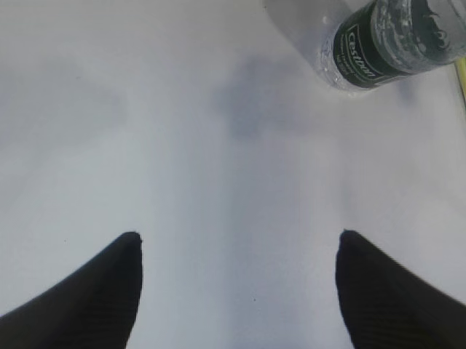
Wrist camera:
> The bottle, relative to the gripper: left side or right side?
Right.
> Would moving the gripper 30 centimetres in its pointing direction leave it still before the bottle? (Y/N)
N.
